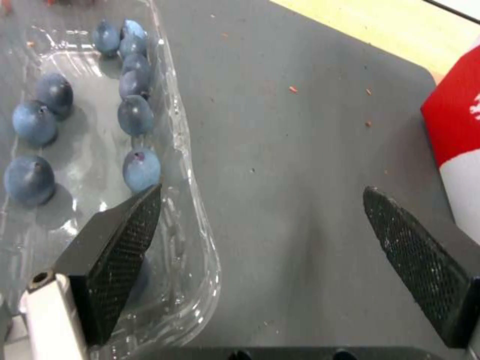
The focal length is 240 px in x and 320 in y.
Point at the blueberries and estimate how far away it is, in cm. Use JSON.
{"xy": [134, 114], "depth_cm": 14.8}
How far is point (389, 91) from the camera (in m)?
0.267
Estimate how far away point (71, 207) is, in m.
0.134
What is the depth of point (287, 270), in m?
0.143
